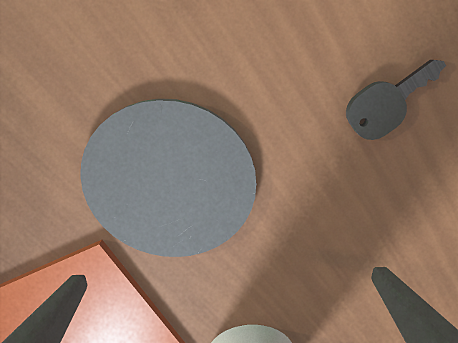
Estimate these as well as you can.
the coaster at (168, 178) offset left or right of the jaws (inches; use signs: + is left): +1
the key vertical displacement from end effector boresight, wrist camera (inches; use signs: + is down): -2
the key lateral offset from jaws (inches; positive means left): -3
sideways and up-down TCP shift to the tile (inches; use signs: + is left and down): [+3, +2]
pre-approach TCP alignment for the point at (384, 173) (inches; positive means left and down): [-3, -1]
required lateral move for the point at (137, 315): left
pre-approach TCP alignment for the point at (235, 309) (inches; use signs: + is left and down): [+0, +3]
